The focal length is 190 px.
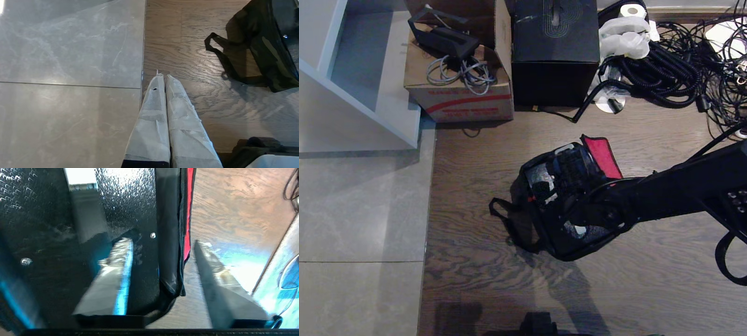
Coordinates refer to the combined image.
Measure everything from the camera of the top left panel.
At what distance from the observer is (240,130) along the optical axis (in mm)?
590

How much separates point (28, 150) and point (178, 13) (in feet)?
2.22

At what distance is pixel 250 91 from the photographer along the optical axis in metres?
0.61

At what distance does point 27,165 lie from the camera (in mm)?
584

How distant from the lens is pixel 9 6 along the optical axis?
65.8cm

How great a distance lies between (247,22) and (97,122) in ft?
1.86

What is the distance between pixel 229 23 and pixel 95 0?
47.2 cm

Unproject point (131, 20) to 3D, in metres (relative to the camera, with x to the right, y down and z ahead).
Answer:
(-0.058, -0.216, 0.645)

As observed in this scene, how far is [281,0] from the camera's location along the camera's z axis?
1.579 ft

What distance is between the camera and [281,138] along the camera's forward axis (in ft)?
1.92

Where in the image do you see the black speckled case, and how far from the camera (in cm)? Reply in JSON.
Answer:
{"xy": [293, 44], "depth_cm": 47.2}

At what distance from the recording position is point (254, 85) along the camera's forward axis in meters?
0.61

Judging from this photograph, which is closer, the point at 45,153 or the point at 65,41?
the point at 45,153

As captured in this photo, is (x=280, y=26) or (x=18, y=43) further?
(x=18, y=43)

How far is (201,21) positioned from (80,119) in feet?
1.70

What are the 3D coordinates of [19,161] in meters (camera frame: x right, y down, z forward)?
(-0.420, 0.254, 0.587)

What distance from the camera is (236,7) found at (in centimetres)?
64.5

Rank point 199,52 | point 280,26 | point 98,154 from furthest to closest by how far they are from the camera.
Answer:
1. point 199,52
2. point 98,154
3. point 280,26
